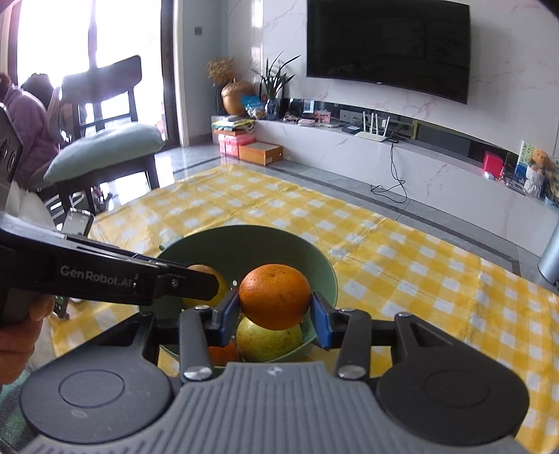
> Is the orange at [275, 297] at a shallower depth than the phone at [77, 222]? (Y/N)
Y
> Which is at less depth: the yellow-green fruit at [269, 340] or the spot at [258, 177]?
the yellow-green fruit at [269, 340]
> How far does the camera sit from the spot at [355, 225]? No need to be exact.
48 cm
